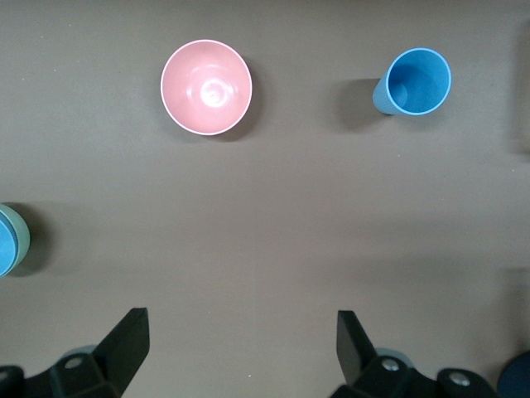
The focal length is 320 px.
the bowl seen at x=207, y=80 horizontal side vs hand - Left.
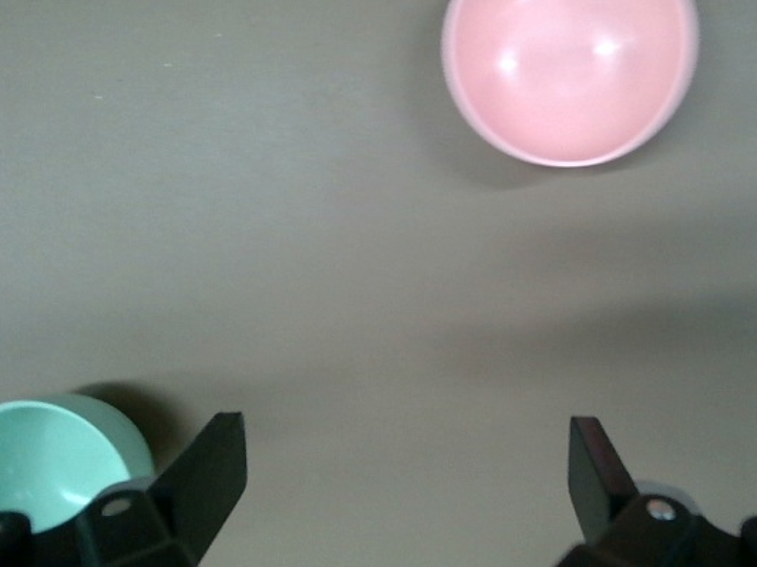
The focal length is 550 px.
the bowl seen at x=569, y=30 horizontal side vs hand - Right.
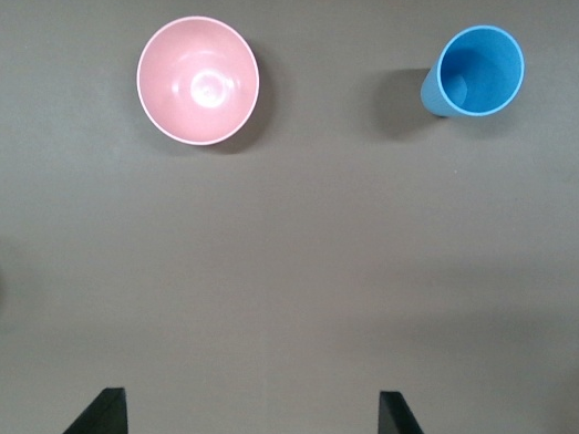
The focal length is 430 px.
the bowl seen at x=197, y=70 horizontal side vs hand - Left.
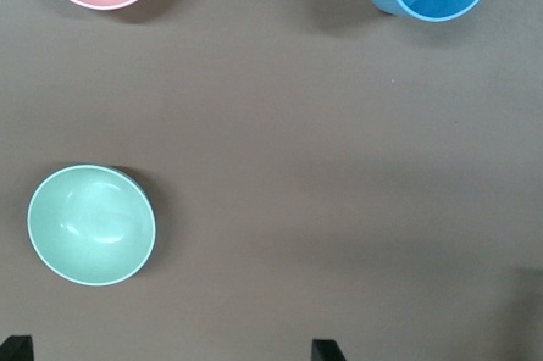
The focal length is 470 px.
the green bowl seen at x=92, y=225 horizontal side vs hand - Left.
